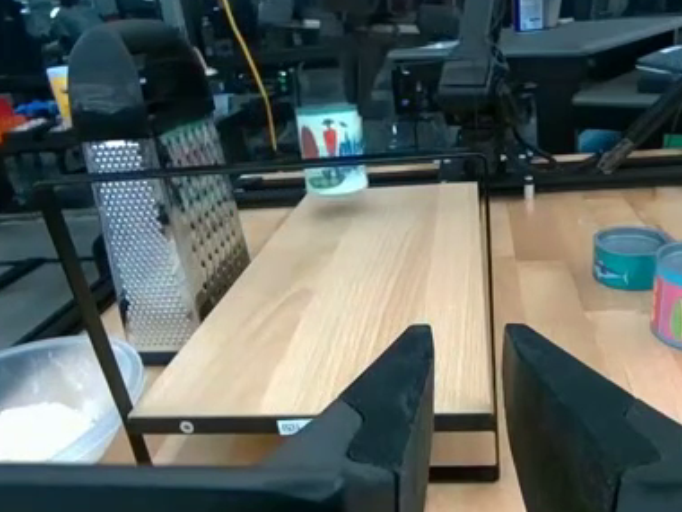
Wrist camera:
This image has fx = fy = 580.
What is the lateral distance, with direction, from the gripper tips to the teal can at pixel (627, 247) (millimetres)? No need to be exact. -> 175 millimetres right
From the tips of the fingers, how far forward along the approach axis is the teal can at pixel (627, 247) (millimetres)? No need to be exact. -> around 374 millimetres
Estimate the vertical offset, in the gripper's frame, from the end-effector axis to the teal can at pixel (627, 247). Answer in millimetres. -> 117 millimetres down
